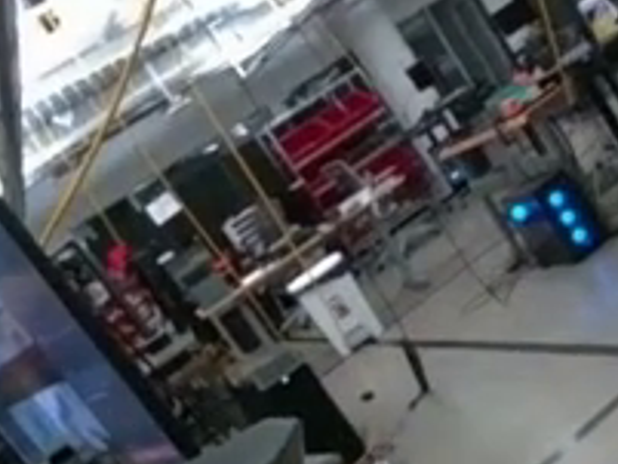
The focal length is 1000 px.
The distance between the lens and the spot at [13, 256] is 1.1 m.
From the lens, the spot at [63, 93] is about 5.2 m away.
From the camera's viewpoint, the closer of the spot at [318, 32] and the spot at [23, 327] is the spot at [23, 327].
